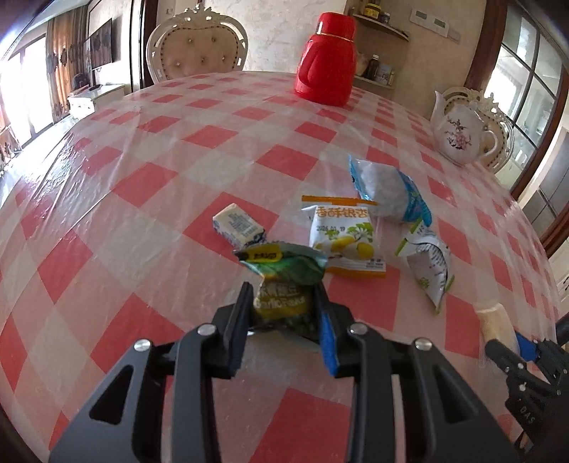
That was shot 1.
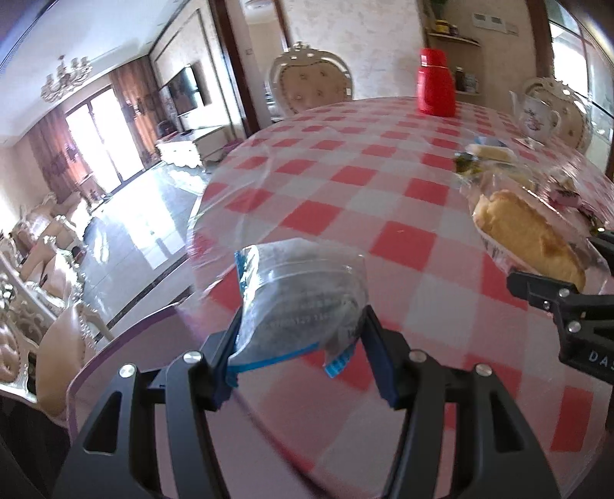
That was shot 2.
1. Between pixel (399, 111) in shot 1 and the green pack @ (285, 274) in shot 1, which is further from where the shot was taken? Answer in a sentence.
My answer is pixel (399, 111) in shot 1.
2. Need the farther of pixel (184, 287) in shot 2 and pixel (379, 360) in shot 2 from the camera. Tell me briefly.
Pixel (184, 287) in shot 2.
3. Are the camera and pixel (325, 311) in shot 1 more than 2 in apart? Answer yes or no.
yes
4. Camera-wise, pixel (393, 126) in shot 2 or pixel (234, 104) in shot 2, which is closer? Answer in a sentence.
Pixel (393, 126) in shot 2 is nearer.
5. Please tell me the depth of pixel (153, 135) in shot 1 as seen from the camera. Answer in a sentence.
It's 9.5 in away.
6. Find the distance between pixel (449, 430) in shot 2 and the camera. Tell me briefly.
Somewhere near 3.7 in.
